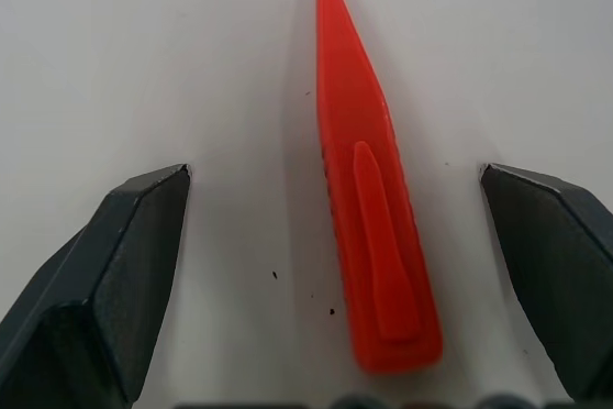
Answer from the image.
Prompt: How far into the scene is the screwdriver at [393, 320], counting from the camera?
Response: In this image, the depth of the screwdriver at [393, 320] is roughly 8 cm.

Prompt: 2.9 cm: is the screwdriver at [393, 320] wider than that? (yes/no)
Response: No.

